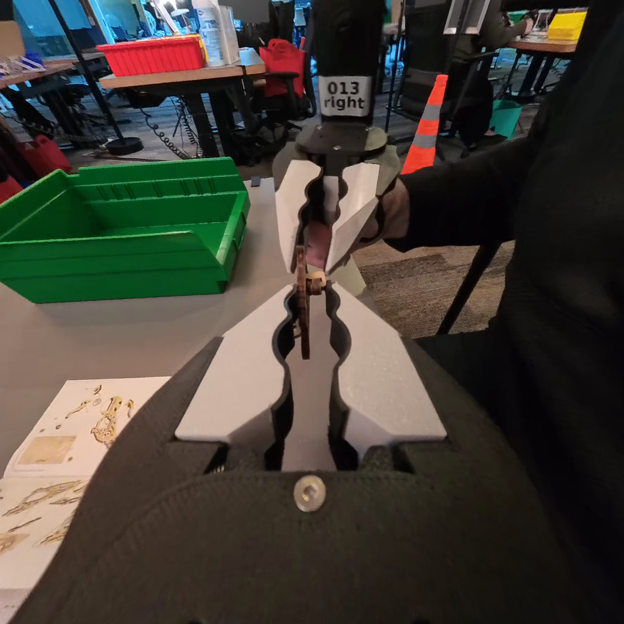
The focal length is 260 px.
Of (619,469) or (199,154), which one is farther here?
(199,154)

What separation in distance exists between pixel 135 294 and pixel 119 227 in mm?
215

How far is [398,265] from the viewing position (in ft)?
4.614

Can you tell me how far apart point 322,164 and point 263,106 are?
2.401m

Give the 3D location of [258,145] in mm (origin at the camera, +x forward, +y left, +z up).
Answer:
(2612, 530, 1665)

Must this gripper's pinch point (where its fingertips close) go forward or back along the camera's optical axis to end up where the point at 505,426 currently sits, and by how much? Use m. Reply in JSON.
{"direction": "forward", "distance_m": 0.065}

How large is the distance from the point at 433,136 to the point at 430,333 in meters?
1.055

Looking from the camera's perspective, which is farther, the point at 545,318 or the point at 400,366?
the point at 545,318

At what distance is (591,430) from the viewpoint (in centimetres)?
15.4

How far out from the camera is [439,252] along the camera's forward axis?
1459mm

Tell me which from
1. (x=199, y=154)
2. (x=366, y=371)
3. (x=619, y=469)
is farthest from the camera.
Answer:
(x=199, y=154)

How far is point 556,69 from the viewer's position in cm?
349.5

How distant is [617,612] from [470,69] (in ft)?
8.348

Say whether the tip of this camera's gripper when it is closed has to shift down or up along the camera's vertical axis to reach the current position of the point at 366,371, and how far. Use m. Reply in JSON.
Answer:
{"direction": "down", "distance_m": 0.034}

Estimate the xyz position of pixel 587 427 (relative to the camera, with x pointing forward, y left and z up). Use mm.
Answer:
(156, -164, -68)

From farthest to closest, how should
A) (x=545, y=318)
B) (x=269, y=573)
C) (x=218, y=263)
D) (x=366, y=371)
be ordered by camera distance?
(x=218, y=263) > (x=545, y=318) > (x=366, y=371) > (x=269, y=573)

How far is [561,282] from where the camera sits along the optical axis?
0.520 feet

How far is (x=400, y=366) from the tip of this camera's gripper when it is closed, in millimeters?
82

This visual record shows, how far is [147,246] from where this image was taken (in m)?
0.282

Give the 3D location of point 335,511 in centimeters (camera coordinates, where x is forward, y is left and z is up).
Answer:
(4.7, -0.4, -3.6)

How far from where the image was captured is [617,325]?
14.5cm

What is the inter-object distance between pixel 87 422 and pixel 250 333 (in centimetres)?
25.6

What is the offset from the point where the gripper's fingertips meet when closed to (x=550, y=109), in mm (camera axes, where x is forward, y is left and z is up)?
(49, -183, 140)

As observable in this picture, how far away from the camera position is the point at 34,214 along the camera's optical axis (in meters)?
0.370

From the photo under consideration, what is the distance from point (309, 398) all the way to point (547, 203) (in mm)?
231

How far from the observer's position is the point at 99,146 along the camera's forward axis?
307.2cm

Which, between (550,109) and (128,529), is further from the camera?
(550,109)
